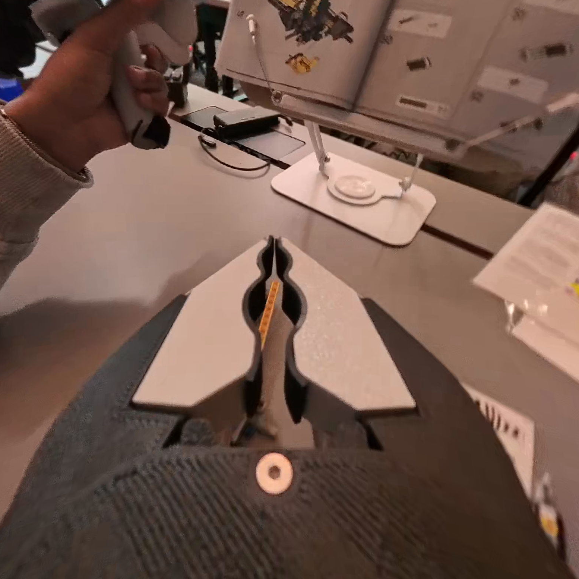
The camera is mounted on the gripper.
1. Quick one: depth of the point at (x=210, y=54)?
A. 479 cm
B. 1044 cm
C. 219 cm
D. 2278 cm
C
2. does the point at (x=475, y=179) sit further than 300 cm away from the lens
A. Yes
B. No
B
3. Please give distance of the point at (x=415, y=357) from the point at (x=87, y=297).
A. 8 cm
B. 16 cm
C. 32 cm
C
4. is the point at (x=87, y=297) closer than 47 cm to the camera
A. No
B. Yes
B
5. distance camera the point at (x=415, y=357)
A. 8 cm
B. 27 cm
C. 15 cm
A
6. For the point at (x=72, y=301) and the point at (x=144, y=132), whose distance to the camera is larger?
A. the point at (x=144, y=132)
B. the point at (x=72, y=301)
B
